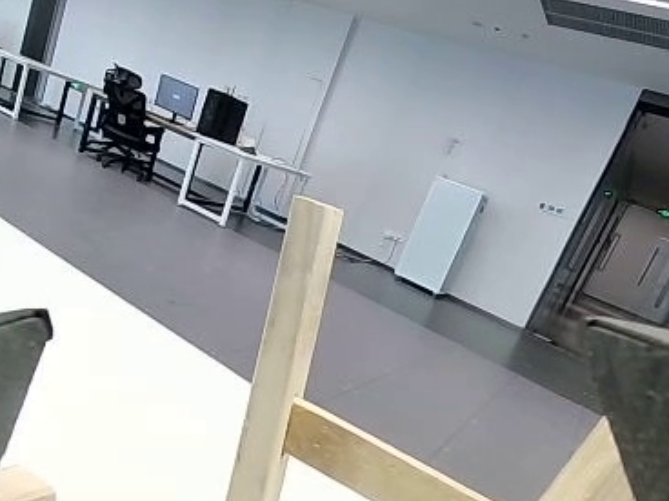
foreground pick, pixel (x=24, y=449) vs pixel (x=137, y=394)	pixel (x=24, y=449)
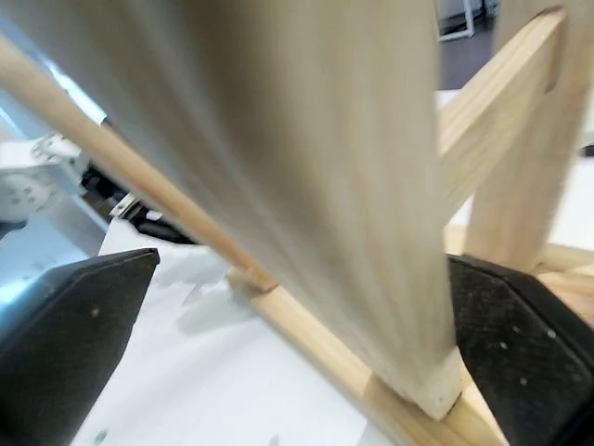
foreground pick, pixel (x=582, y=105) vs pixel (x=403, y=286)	pixel (x=403, y=286)
